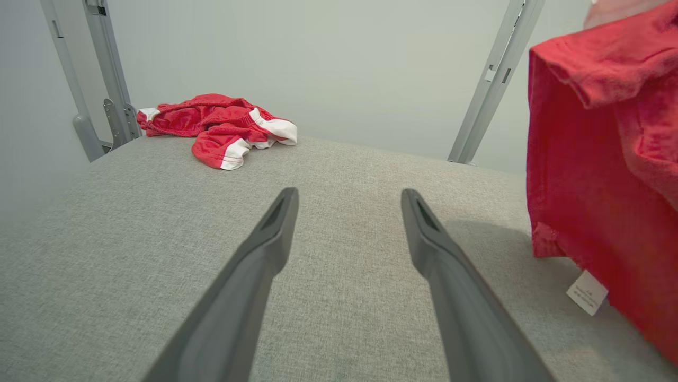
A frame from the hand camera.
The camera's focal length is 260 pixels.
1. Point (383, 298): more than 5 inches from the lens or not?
Yep.
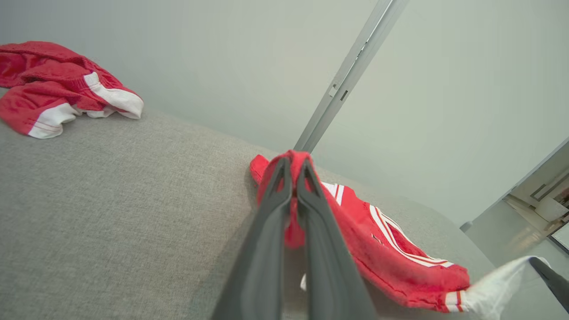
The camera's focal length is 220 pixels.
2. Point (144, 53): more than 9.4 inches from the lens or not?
Yep.
